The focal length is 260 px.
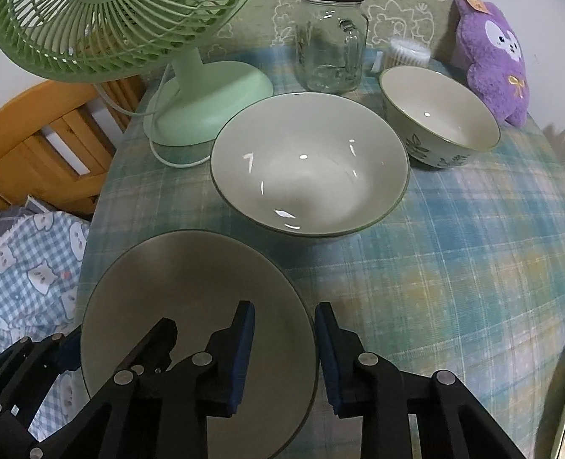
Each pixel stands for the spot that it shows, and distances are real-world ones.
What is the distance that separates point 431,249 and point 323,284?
0.10 m

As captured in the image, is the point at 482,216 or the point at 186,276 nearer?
the point at 186,276

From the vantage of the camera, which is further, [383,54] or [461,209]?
[383,54]

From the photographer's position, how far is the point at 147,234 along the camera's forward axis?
21.5cm

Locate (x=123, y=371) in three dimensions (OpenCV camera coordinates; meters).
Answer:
(-0.052, 0.045, 0.063)

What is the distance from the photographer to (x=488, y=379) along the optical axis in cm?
13.6

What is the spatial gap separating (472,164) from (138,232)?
0.36m

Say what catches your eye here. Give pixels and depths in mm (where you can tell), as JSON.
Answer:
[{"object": "smaller leaf-patterned bowl", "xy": [439, 115], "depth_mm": 224}, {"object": "glass jar", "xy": [332, 38]}, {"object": "purple plush", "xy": [493, 51]}, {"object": "large white bowl", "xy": [311, 174], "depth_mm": 205}, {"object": "green desk fan", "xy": [183, 94], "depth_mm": 268}]

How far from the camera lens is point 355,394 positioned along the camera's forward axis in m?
0.06

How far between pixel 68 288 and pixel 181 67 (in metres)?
0.52

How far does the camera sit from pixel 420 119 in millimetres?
225

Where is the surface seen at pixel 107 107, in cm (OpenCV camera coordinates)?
(-31.0, -22.2, 35.0)

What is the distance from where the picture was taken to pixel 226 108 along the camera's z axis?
0.26 metres

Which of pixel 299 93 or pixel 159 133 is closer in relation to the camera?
pixel 299 93

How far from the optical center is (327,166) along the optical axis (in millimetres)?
204

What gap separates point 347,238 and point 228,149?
112mm

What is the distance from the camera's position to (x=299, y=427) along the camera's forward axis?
3.48 inches

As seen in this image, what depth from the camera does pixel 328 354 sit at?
83mm
